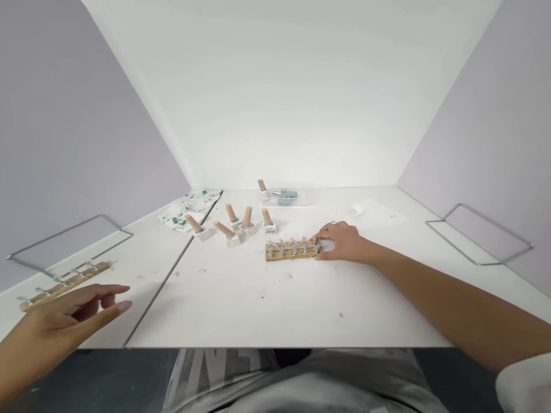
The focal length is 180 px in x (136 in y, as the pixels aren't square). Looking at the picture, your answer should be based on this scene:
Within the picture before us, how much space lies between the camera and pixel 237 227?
429 millimetres

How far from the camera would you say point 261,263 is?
0.354 m

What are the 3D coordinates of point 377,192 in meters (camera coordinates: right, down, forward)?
(0.319, -0.056, 0.549)

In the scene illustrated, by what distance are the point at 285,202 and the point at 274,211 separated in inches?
1.81

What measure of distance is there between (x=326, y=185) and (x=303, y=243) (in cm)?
32.2

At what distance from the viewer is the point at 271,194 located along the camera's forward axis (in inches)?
22.52

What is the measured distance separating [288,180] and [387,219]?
323 mm

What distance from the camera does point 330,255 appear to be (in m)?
0.328

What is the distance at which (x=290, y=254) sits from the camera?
0.357 metres

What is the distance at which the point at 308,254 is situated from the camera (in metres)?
0.355

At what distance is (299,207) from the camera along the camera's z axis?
0.504 metres

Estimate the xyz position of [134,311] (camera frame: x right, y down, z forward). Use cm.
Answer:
(-21.7, 21.5, 29.2)

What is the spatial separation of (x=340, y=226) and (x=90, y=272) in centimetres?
49.8

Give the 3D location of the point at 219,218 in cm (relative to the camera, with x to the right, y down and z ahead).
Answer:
(-15.0, 4.3, 49.8)

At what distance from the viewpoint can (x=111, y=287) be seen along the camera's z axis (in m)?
0.251

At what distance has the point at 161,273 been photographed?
35.2cm
